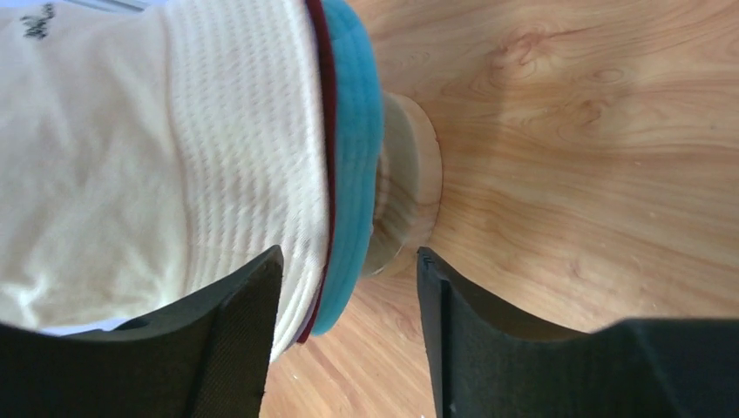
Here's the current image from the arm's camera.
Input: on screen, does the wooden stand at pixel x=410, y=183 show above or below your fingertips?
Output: above
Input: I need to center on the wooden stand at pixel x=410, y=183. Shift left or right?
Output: right
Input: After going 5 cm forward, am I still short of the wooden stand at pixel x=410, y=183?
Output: yes
